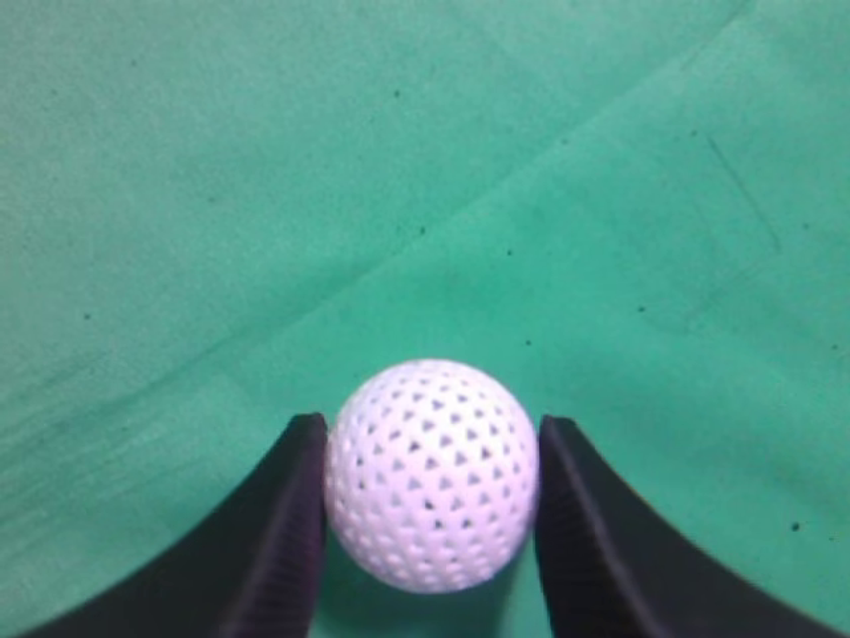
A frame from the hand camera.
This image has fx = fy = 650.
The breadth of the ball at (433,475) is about 1.3 inches.
